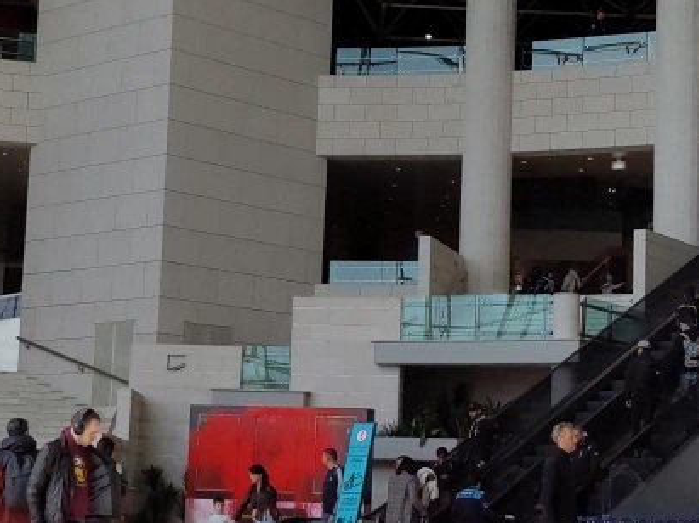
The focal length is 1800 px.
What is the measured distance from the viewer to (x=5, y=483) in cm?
1262

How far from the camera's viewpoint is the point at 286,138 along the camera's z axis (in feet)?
102

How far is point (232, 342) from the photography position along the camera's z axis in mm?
29890

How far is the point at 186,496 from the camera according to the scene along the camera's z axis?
964 inches

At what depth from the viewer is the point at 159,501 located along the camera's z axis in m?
26.8

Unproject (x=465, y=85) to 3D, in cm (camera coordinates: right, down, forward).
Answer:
(202, -307, 3124)

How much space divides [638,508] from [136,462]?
32.1ft

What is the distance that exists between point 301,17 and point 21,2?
8.36 m

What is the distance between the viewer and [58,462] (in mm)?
11740

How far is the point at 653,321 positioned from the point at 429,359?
160 inches

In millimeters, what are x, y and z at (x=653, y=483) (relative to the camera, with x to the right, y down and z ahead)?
(3490, 2542, 20532)

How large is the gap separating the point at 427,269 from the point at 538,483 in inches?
331

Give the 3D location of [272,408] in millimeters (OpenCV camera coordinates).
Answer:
(-1020, 1967, 24103)

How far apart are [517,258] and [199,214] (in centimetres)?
1195

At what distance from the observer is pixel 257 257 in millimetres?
30476

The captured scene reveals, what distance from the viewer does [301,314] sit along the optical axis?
27852mm

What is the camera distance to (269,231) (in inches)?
1207

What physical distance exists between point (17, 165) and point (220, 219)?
20.9ft
